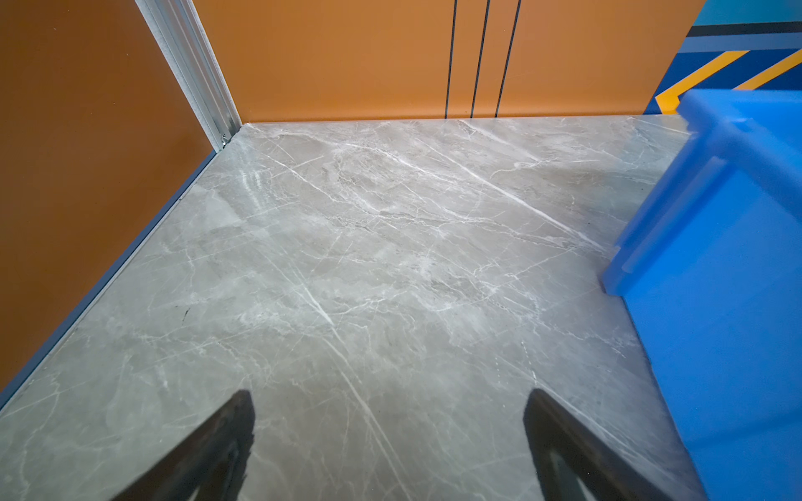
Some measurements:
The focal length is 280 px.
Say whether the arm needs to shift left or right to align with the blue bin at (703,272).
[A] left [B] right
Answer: B
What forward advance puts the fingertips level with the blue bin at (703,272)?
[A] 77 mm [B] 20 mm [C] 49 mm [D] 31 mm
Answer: C
